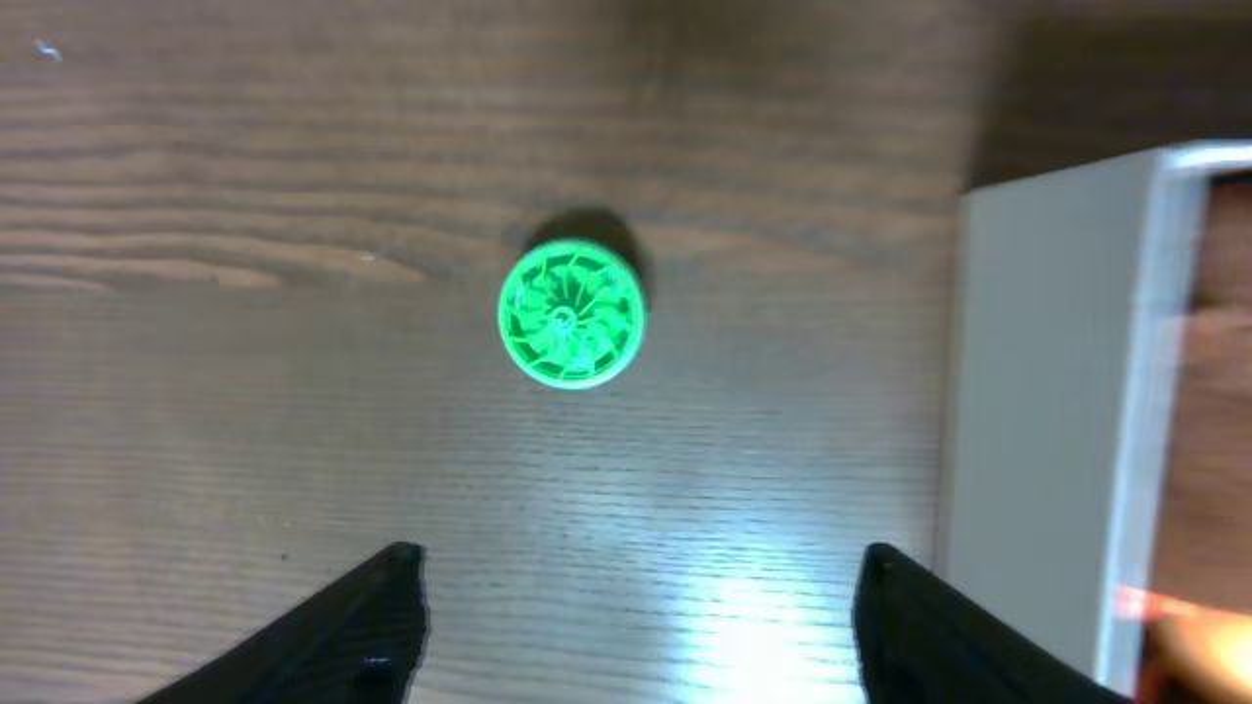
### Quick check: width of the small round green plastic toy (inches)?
2.0 in

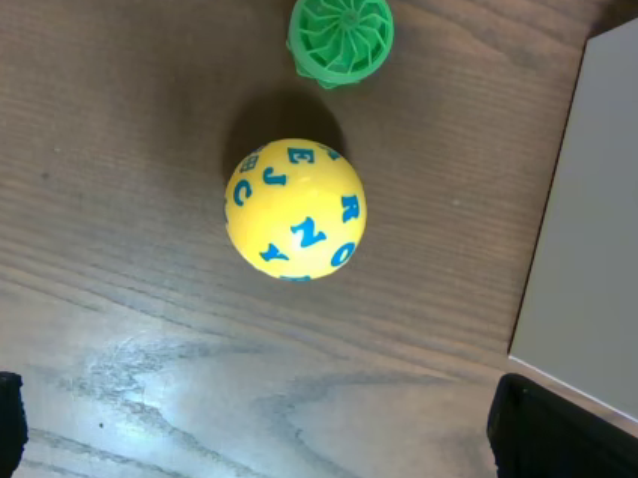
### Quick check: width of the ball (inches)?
2.4 in

